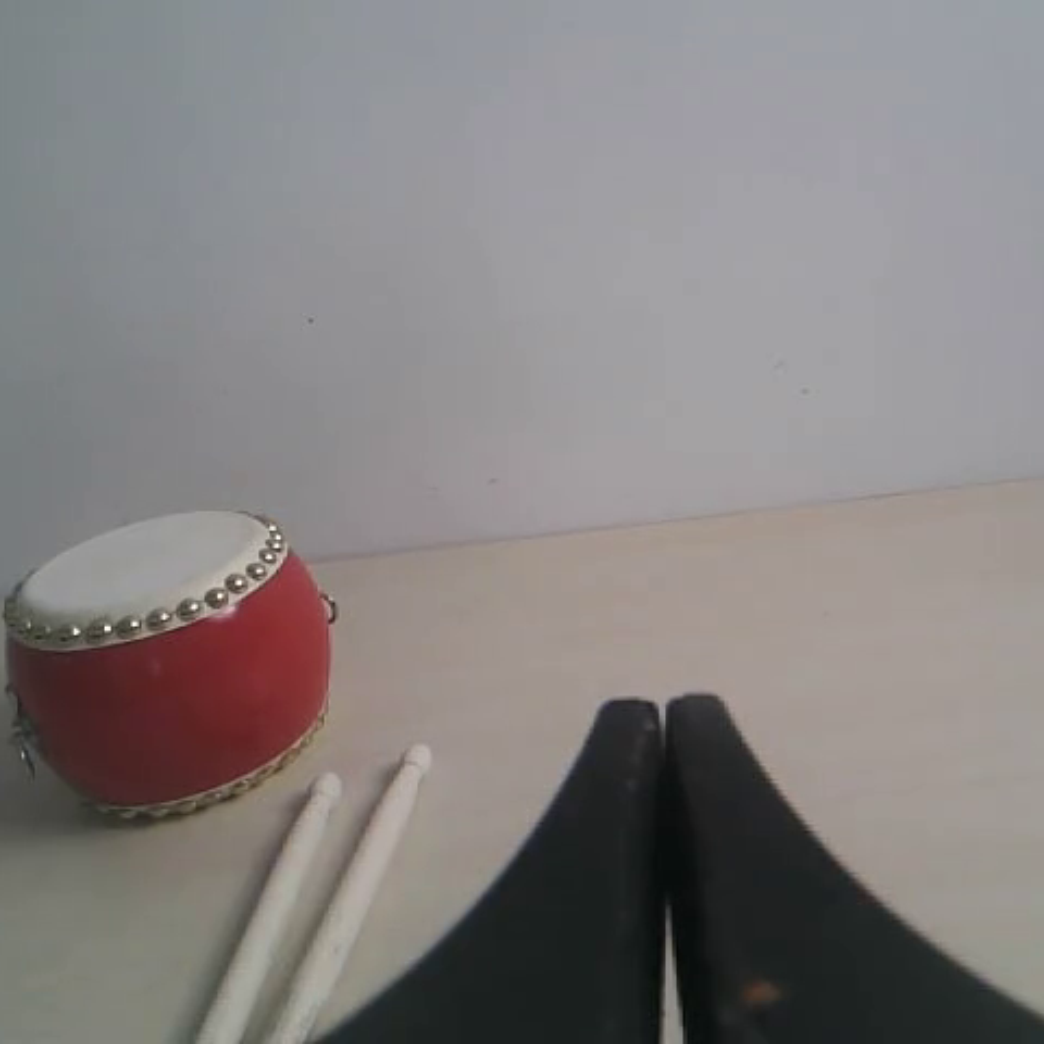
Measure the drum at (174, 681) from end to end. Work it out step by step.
True size ≈ 14.3 cm
Opposite edges: (152, 520), (193, 811)
Apparent size = √((193 − 152)² + (811 − 520)²) = 294 px
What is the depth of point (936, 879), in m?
0.397
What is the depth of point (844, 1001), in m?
0.064
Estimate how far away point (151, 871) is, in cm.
45.7
